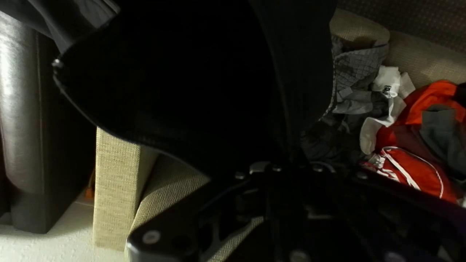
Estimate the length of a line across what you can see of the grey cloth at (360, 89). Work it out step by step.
Real size ≈ 17.1 cm
Edges: (360, 50), (360, 113)
Size in pixels = 113 - 50 = 63 px
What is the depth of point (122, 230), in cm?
80.3
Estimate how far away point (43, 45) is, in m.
0.567
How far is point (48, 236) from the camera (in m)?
0.847
